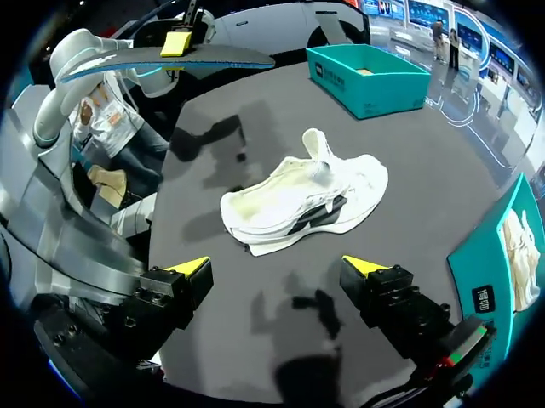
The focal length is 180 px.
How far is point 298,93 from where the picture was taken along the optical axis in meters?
0.57

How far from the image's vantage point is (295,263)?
281 mm

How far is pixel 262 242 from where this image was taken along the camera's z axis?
27.7 cm

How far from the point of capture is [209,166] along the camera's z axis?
17.84 inches

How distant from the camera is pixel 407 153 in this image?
34.3 centimetres

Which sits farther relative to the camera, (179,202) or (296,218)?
(179,202)

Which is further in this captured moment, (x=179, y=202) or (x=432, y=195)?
(x=179, y=202)

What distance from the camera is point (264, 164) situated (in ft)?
1.35

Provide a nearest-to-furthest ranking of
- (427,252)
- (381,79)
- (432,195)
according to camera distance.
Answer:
(427,252) → (432,195) → (381,79)

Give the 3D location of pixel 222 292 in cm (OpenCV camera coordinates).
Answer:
(-9.5, 17.1, 27.4)

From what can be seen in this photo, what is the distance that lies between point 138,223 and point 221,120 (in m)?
0.66

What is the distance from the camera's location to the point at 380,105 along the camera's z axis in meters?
0.40

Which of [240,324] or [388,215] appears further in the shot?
[388,215]

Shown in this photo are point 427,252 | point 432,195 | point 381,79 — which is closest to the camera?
point 427,252

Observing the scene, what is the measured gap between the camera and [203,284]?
3.62 inches

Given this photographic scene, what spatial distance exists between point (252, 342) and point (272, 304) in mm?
78

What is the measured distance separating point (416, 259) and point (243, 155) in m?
0.44

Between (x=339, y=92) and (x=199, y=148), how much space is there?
46.4 cm

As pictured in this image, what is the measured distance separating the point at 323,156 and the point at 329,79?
46.9cm

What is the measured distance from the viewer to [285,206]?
0.27 meters

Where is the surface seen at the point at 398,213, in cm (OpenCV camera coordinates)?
(22.8, 3.4, 28.0)

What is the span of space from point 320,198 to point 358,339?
232mm

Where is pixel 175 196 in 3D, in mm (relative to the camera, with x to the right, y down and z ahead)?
(-264, 3, 422)
